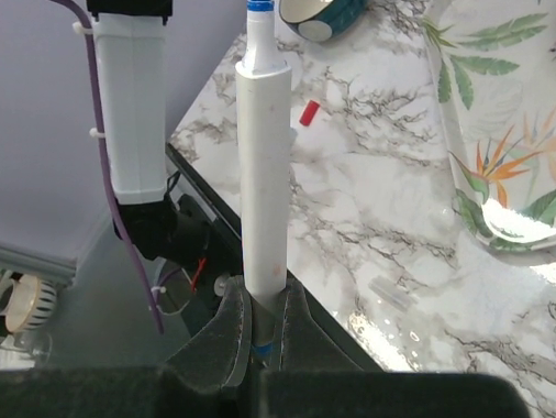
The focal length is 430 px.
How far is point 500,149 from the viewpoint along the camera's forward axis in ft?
1.195

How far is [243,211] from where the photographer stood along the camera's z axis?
112mm

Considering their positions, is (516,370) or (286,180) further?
(516,370)

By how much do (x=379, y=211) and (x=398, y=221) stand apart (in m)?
0.024

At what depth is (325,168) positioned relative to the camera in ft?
1.620

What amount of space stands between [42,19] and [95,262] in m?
0.388

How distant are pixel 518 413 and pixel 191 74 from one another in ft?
2.581

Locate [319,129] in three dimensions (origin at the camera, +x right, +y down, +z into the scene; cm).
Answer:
(5.0, -9.5, 52.5)

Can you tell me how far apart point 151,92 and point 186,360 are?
0.353 m

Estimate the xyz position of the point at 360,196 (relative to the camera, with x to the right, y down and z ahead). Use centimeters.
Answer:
(8.6, -1.3, 44.6)

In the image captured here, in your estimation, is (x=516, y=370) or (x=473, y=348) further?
(x=473, y=348)

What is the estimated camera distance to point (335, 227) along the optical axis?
45.2cm

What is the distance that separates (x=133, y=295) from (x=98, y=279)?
12.5cm

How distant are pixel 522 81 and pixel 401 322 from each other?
0.768 ft

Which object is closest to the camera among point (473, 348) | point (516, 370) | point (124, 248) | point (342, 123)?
point (516, 370)

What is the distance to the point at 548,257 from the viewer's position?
0.313 m

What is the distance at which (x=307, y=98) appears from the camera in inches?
22.05

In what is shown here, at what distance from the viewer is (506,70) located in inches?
15.25

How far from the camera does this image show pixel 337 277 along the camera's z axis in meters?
0.427

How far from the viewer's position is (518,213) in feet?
1.099

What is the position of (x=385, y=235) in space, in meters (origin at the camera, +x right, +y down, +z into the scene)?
(0.102, 0.026, 0.410)

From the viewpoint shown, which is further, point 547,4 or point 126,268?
point 126,268

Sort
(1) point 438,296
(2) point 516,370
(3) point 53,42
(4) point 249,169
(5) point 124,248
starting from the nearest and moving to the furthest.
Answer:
(4) point 249,169
(2) point 516,370
(1) point 438,296
(3) point 53,42
(5) point 124,248
